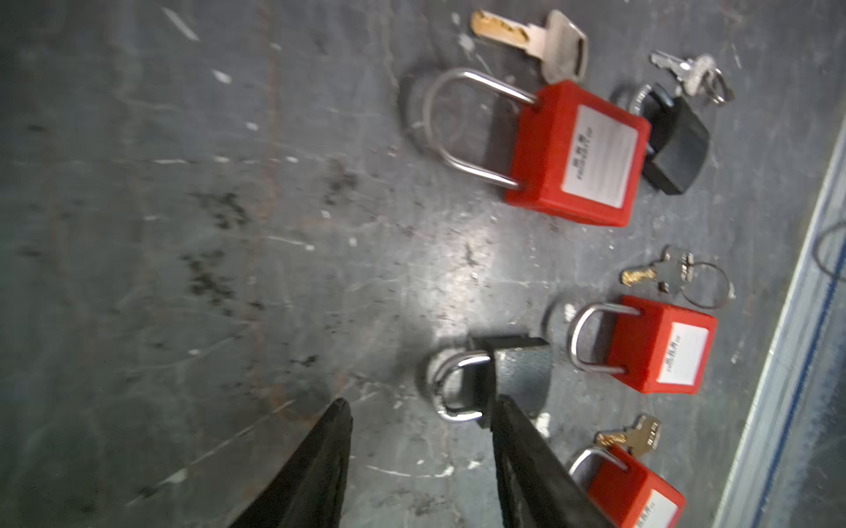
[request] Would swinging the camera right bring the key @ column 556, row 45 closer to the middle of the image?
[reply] yes
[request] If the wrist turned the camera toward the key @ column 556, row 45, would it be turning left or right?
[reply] right
